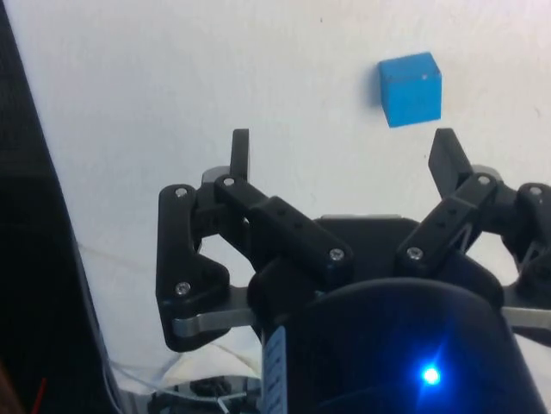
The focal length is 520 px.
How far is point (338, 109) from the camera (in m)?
0.56
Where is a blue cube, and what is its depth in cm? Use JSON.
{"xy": [411, 89], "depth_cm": 49.4}
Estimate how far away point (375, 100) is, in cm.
55.2
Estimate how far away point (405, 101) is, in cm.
50.4
